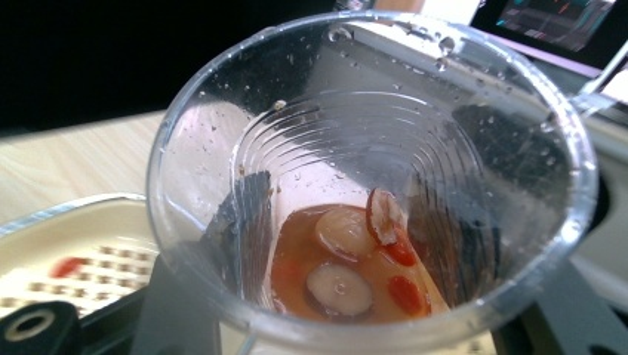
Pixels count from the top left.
Q: What's the distance to the strainer at column 73, row 259 from the camera position?
A: The strainer at column 73, row 259 sits about 19.5 cm away.
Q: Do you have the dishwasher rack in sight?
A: nope
Q: Who's farther from the camera here, the point at column 587, row 93 or the point at column 142, row 262?
A: The farther one is the point at column 587, row 93.
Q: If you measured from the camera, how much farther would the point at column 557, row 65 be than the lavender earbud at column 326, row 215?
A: I can't tell, because I don't see any lavender earbud.
